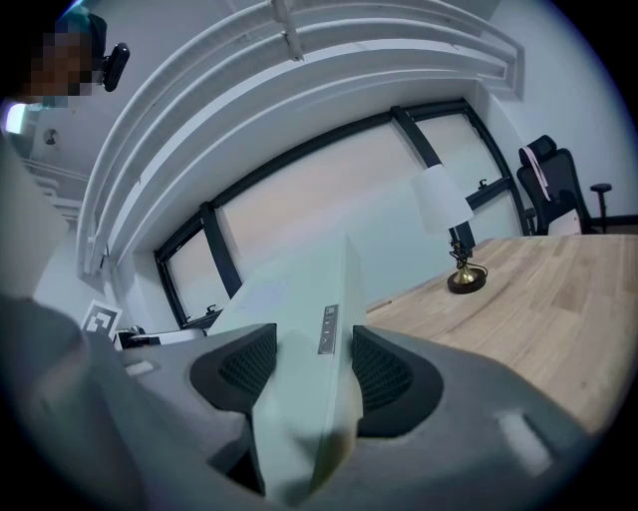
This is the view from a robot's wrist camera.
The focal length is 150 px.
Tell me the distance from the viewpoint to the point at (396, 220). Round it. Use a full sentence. The point at (396, 220) lies at roughly 91 centimetres from the camera.
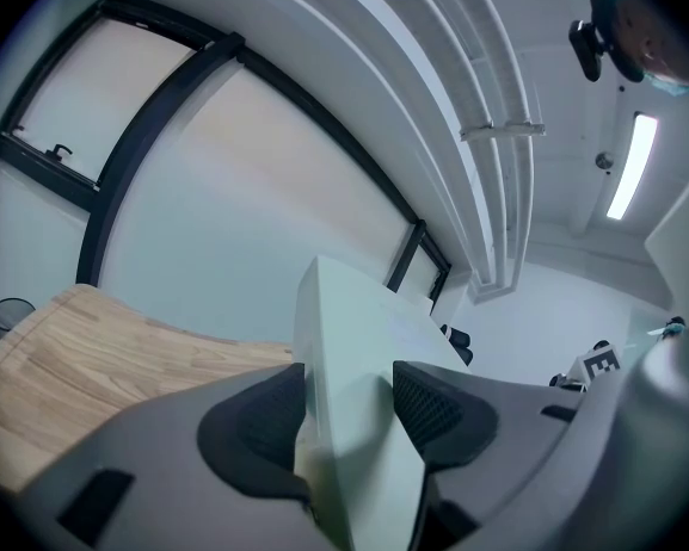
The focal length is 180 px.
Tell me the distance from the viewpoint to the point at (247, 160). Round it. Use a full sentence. The point at (247, 160) lies at roughly 67 centimetres from the camera.
